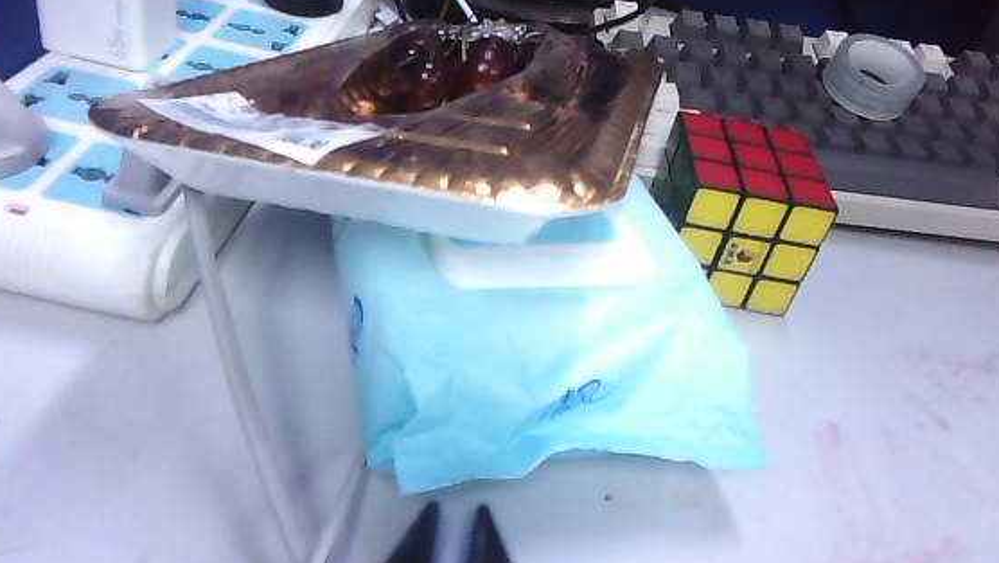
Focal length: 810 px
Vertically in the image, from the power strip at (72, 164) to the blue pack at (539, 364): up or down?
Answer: Down
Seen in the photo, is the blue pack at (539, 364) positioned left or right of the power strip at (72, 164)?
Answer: Right
